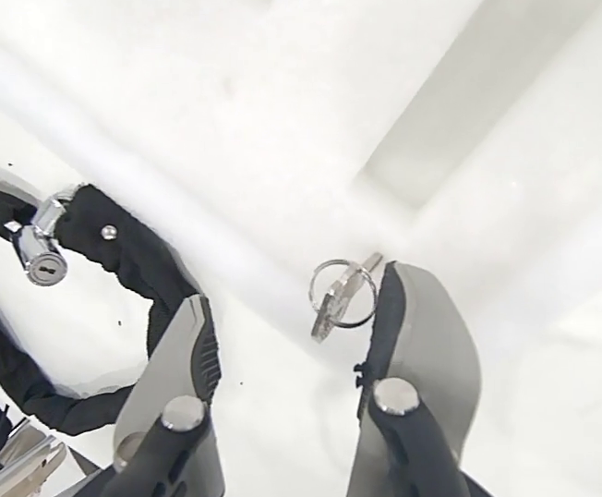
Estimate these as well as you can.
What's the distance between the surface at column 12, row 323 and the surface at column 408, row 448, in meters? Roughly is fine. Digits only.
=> 0.32
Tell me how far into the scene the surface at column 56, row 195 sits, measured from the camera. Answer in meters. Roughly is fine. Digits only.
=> 0.23
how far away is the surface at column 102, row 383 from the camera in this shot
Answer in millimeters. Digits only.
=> 293
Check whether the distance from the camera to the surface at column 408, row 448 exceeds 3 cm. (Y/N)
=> Y
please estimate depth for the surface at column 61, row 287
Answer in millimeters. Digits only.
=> 267
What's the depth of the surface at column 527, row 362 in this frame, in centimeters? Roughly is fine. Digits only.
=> 18
